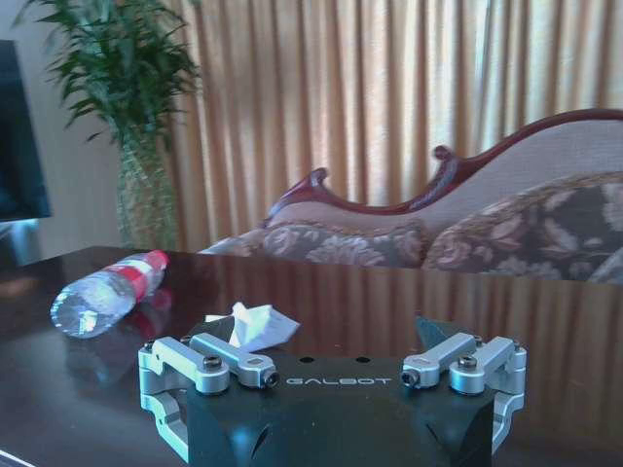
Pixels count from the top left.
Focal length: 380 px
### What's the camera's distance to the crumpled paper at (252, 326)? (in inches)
It's 13 in away.

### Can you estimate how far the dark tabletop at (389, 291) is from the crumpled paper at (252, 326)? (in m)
Around 0.23 m.

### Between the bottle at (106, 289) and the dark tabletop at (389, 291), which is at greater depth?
My answer is the dark tabletop.

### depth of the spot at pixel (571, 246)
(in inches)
Around 49 in.

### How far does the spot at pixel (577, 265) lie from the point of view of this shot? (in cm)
Its depth is about 122 cm.

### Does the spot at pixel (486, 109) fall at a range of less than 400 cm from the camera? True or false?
true

